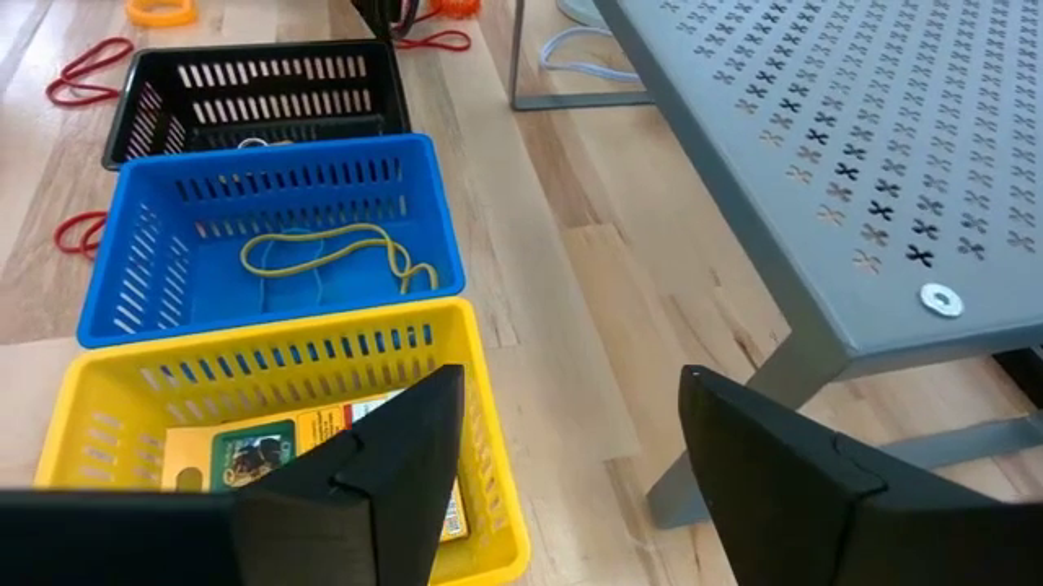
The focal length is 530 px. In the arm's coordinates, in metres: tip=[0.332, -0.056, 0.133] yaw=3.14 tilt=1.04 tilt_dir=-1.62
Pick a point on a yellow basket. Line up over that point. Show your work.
Yellow basket: at (98, 425)
Spot straight below the gripper: (529, 513)
Offset right in the picture ≈ -0.159 m
Offset up in the picture ≈ 0.029 m
Picture right, in the arm's axes = (cos(yaw), sin(yaw)) = (cos(3.14), sin(3.14)) = (-1.000, 0.002)
Picture up, in the arm's axes = (-sin(yaw), cos(yaw)) = (-0.002, -1.000)
Move = offset right × picture right + offset up × picture up = -0.159 × (-1.000, 0.002) + 0.029 × (-0.002, -1.000) = (0.159, -0.029) m
Goal = tip + move = (0.332, -0.056) + (0.159, -0.029) = (0.491, -0.085) m
Distance to move = √(0.159² + (-0.029)²) = 0.162 m
Already lined up (within 0.02 m)? 0.162 ≥ 0.02, so no
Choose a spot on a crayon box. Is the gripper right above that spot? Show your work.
Crayon box: at (245, 456)
Spot straight below the gripper: (529, 513)
Offset right in the picture ≈ -0.117 m
Offset up in the picture ≈ 0.031 m
Picture right, in the arm's axes = (cos(yaw), sin(yaw)) = (cos(3.14), sin(3.14)) = (-1.000, 0.002)
Picture up, in the arm's axes = (-sin(yaw), cos(yaw)) = (-0.002, -1.000)
Move = offset right × picture right + offset up × picture up = -0.117 × (-1.000, 0.002) + 0.031 × (-0.002, -1.000) = (0.117, -0.031) m
Goal = tip + move = (0.332, -0.056) + (0.117, -0.031) = (0.449, -0.087) m
Distance to move = √(0.117² + (-0.031)²) = 0.121 m
Lined up (within 0.02 m)? 0.121 ≥ 0.02, so no
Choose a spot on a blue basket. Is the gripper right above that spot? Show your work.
Blue basket: at (147, 279)
Spot straight below the gripper: (529, 513)
Offset right in the picture ≈ -0.179 m
Offset up in the picture ≈ 0.106 m
Picture right, in the arm's axes = (cos(yaw), sin(yaw)) = (cos(3.14), sin(3.14)) = (-1.000, 0.002)
Picture up, in the arm's axes = (-sin(yaw), cos(yaw)) = (-0.002, -1.000)
Move = offset right × picture right + offset up × picture up = -0.179 × (-1.000, 0.002) + 0.106 × (-0.002, -1.000) = (0.179, -0.106) m
Goal = tip + move = (0.332, -0.056) + (0.179, -0.106) = (0.511, -0.162) m
Distance to move = √(0.179² + (-0.106)²) = 0.208 m
Lined up (within 0.02 m)? 0.208 ≥ 0.02, so no
